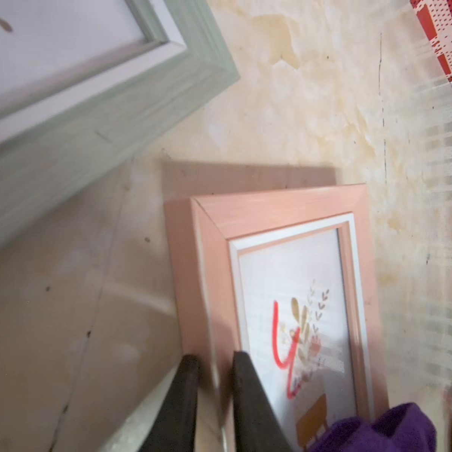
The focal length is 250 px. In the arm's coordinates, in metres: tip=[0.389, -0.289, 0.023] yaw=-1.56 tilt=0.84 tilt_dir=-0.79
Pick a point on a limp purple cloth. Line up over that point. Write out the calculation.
Limp purple cloth: pixel (403, 430)
Where the gripper would land: (211, 366)
Offset right in the picture: about 0.123 m
Offset up in the picture: about -0.059 m
Picture right, in the arm's axes = (cos(yaw), sin(yaw)) = (cos(-1.56), sin(-1.56)) = (0.011, -1.000)
Picture up, in the arm's axes = (-sin(yaw), cos(yaw)) = (1.000, 0.011)
Move = offset right * picture right + offset up * picture up = 0.123 * (0.011, -1.000) + (-0.059) * (1.000, 0.011) = (-0.058, -0.124) m
Target = tip + move = (0.389, -0.289) + (-0.058, -0.124) = (0.331, -0.413) m
Length of the move = sqrt((-0.058)^2 + (-0.124)^2) = 0.137 m
Lined up already (within 0.02 m)? 0.137 >= 0.02, so no
